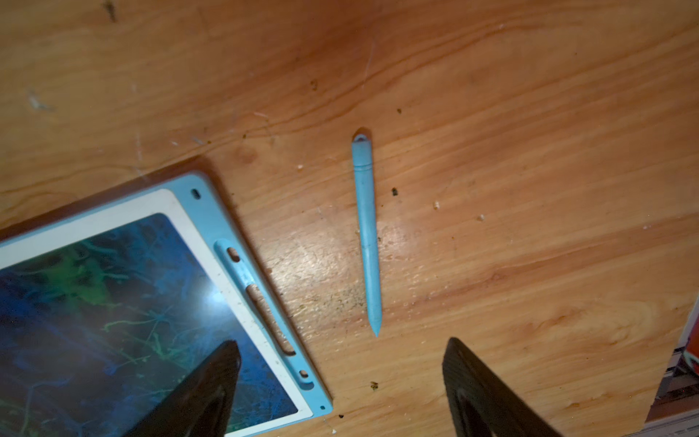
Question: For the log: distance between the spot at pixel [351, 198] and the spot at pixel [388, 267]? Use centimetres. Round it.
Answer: Approx. 5 cm

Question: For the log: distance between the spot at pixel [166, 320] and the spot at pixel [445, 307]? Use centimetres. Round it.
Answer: Approx. 17 cm

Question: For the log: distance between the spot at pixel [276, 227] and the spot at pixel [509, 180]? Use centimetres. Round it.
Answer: Approx. 12 cm

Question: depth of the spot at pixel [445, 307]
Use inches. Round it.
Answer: Approx. 6 in

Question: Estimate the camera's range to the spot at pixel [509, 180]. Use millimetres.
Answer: Approx. 127 mm

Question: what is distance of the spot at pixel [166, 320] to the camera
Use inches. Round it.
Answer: Approx. 6 in

